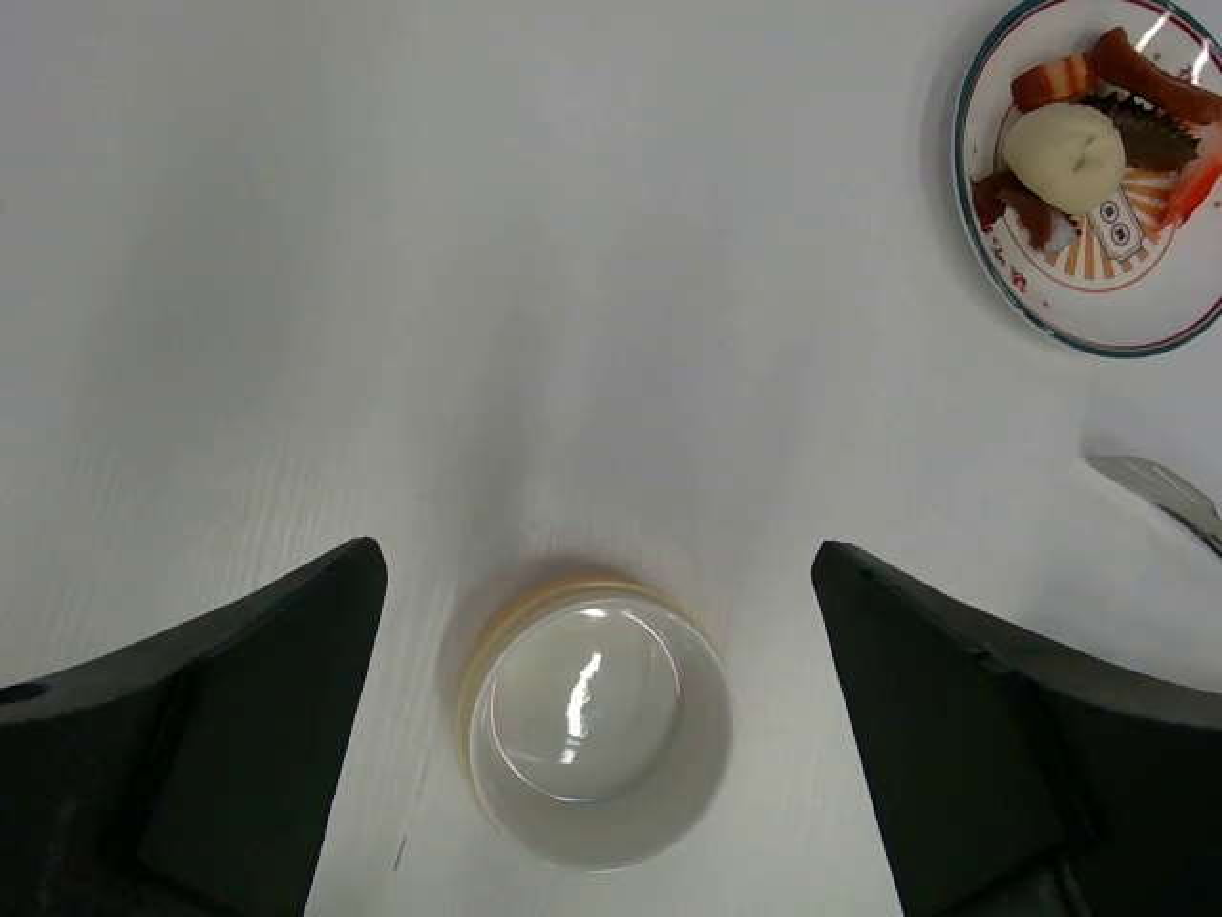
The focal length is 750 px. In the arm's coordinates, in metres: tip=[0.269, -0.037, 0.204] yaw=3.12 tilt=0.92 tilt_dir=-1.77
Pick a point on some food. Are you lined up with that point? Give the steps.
Food: at (1062, 81)
Going straight down, the gripper lands at: (512, 522)
Error right in the picture ~ 0.275 m
Error up in the picture ~ 0.227 m
Picture right, in the arm's axes = (cos(yaw), sin(yaw)) = (cos(3.12), sin(3.12)) = (-1.000, 0.022)
Picture up, in the arm's axes = (-sin(yaw), cos(yaw)) = (-0.022, -1.000)
Move = error right * picture right + error up * picture up = 0.275 * (-1.000, 0.022) + 0.227 * (-0.022, -1.000) = (-0.280, -0.221) m
Target = tip + move = (0.269, -0.037) + (-0.280, -0.221) = (-0.011, -0.258) m
Distance to move = sqrt((-0.280)**2 + (-0.221)**2) = 0.357 m
Lined up (within 0.02 m)? 0.357 >= 0.02, so no
